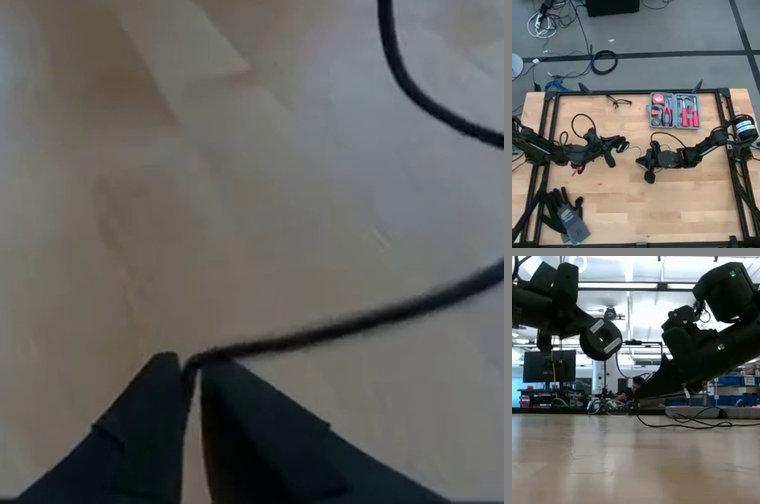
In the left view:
> What's the z-distance of point x=244, y=101 from the camera, in cm? Answer in a sentence.
I'd say 25.8 centimetres.
> Let me know how far beyond point x=174, y=165 point x=30, y=35 sits along the viewing direction. Answer in cm. Tell me briefly.
About 8.0 centimetres.
> Measured from the camera, is point x=15, y=448 farther than point x=100, y=186? True or false?
False
> Which is nearer to the camera, would you say: point x=55, y=184 or point x=357, y=409? Answer in a sentence.
Point x=357, y=409 is closer to the camera.
> What's the straight distance from point x=100, y=186 over to point x=55, y=184, in cm? Tell me briefly.
Approximately 1.7 centimetres.
> What is the distance between point x=244, y=101 and point x=357, y=409, measured point to point, in cm? Tell me briefly.
roughly 14.8 centimetres
> Quick check: how far is point x=15, y=448 from point x=30, y=35, in cm? Answer in a sentence.
My estimate is 24.1 centimetres.
